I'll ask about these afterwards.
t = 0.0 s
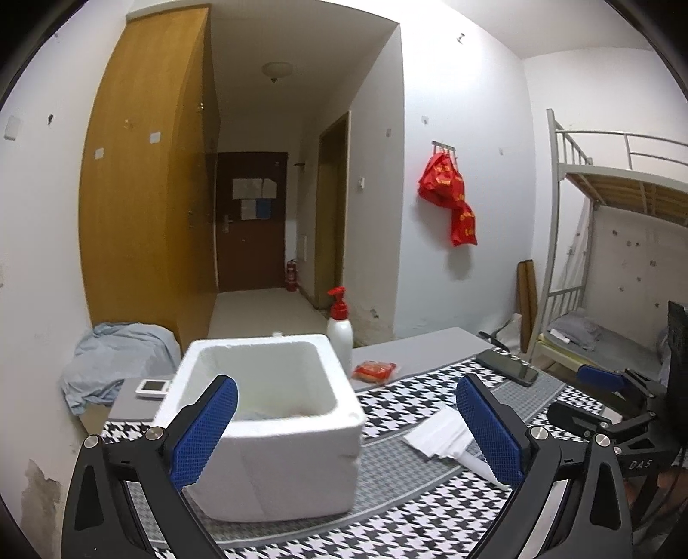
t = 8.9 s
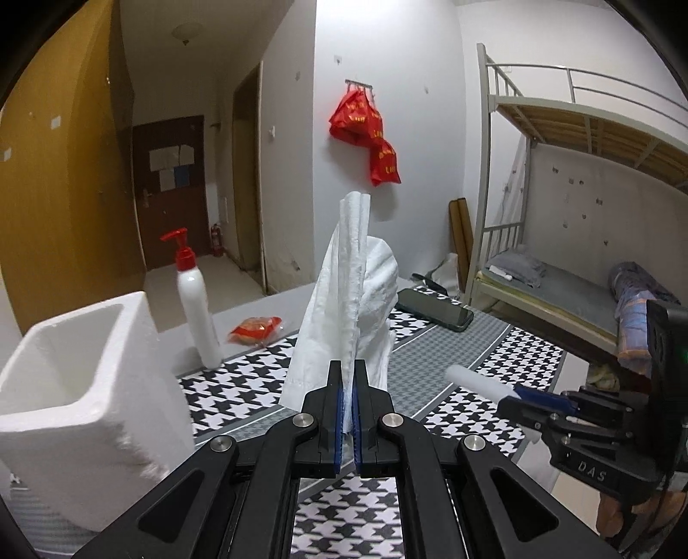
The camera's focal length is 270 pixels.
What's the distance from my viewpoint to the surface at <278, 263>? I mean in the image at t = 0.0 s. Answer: 3.86 meters.
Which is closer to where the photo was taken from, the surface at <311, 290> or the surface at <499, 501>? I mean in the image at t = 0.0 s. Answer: The surface at <499, 501>.
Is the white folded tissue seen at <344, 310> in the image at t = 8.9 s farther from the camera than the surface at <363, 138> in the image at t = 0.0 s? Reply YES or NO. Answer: NO.
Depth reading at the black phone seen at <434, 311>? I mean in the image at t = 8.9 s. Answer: 0.48 meters.
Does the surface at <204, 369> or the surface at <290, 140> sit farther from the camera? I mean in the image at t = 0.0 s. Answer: The surface at <290, 140>.
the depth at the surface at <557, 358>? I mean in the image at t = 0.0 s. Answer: 1.14 meters.
